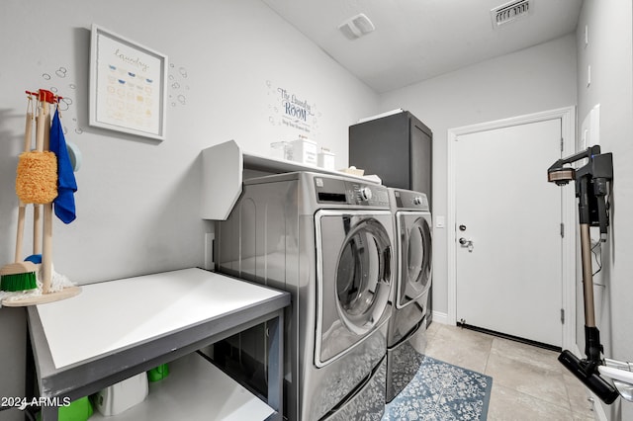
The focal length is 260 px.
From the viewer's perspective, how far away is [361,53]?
8.73 ft

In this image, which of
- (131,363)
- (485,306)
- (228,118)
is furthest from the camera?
(485,306)

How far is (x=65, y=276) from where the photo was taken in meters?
1.09

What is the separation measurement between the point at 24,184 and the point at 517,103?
3.62 metres

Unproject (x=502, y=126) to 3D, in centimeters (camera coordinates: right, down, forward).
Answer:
(192, -87, 270)

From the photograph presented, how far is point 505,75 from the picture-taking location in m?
2.70

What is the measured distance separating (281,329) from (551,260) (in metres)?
2.75

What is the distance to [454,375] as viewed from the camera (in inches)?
79.4

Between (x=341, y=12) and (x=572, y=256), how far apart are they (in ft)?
9.59

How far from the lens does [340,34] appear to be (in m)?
2.36

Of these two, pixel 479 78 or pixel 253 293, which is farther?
pixel 479 78

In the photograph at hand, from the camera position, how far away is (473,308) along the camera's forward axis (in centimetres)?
284

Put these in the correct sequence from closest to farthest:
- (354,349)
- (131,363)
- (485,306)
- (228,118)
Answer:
(131,363)
(354,349)
(228,118)
(485,306)

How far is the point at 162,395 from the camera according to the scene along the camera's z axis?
3.51 ft

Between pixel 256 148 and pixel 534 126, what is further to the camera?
pixel 534 126

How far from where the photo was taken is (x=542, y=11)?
210cm

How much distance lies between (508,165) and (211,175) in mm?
2835

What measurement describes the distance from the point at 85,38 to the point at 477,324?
379 cm

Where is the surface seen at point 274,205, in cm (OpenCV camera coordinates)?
(-19, -2, 118)

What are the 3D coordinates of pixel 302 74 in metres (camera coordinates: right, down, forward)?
(-0.13, -1.22, 2.35)

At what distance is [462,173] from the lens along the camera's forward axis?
292cm

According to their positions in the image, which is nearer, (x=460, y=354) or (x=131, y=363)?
(x=131, y=363)

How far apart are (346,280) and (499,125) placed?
251 centimetres
